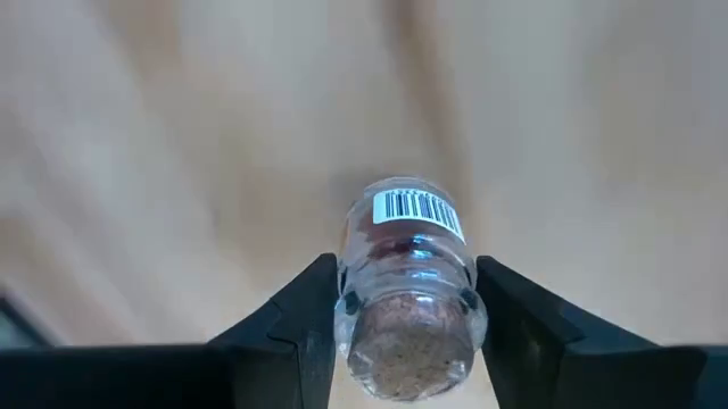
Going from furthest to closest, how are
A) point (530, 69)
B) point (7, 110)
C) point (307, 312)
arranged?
1. point (7, 110)
2. point (530, 69)
3. point (307, 312)

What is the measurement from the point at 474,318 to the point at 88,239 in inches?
5.69

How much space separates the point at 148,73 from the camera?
106 mm

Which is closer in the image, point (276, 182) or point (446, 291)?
point (446, 291)

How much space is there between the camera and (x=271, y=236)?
13.0 centimetres

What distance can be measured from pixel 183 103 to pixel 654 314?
0.17 m

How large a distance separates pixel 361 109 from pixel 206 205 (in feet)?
0.21

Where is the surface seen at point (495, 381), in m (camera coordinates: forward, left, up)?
(0.086, -0.029, -0.041)

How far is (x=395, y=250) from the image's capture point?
8.6 cm

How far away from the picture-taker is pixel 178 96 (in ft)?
0.36

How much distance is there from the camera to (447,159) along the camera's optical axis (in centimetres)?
10.9

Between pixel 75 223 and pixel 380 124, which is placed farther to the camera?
pixel 75 223

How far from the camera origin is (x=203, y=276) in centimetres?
14.3

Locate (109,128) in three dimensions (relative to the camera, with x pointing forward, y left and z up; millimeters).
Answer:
(116, 83, 25)

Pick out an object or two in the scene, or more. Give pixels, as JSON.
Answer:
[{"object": "small clear jar", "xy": [406, 283]}]

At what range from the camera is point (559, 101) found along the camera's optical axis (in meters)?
0.10

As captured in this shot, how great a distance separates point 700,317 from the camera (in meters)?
0.13

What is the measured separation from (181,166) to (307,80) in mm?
53
